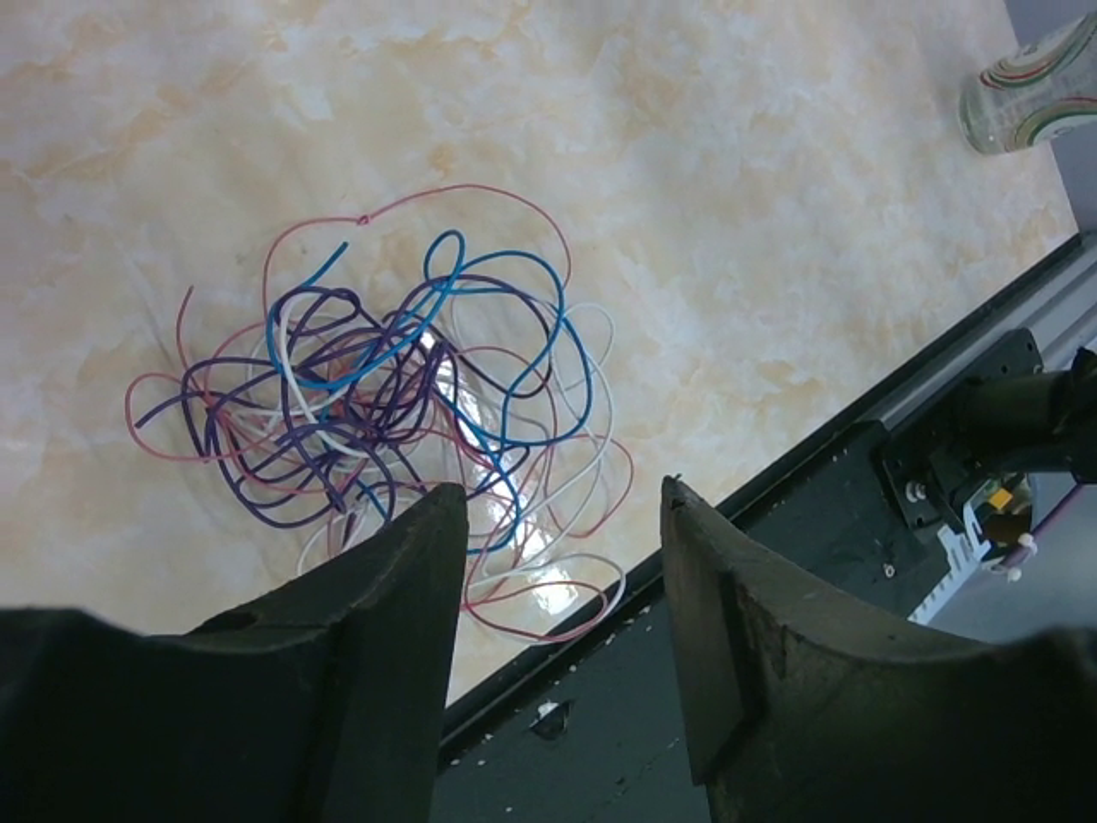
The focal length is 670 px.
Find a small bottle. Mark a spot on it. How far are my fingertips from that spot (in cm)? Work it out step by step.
Where the fingertips would meet: at (561, 499), depth ~ 14.9 cm
Small bottle: at (1034, 95), depth ~ 44.4 cm
Forward = object depth - fingertip depth = 44.4 - 14.9 = 29.5 cm
Right of the fingertips ~ 31.9 cm
Down from the fingertips ~ -23.2 cm
Total distance = sqrt(forward**2 + right**2 + down**2) = sqrt(29.5**2 + 31.9**2 + (-23.2)**2) = 49.3 cm
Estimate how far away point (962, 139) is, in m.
0.48
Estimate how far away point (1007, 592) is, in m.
0.47
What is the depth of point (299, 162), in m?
0.26
